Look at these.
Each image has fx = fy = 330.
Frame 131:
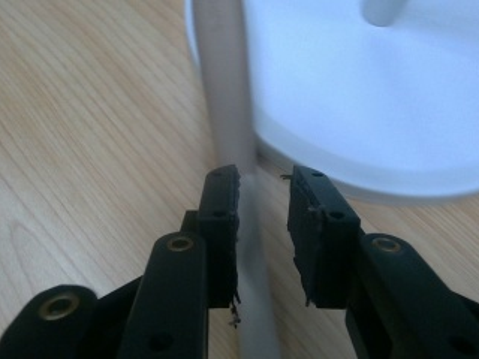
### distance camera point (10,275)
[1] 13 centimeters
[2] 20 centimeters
1

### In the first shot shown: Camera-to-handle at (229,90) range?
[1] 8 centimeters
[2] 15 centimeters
2

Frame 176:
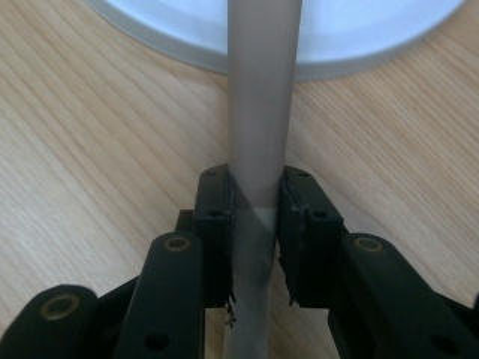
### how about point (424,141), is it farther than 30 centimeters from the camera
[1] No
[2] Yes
1

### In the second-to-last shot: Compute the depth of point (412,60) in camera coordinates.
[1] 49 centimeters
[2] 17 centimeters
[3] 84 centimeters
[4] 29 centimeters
2

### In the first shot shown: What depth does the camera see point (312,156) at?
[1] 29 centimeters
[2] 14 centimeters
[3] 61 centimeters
2

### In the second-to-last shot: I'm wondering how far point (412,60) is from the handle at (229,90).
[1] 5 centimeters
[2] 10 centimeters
2

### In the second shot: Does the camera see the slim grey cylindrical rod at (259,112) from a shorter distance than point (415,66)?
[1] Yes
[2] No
1

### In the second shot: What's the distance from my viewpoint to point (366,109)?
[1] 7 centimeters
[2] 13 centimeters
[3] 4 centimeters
2

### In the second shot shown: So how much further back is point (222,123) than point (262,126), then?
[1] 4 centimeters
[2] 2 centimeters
1

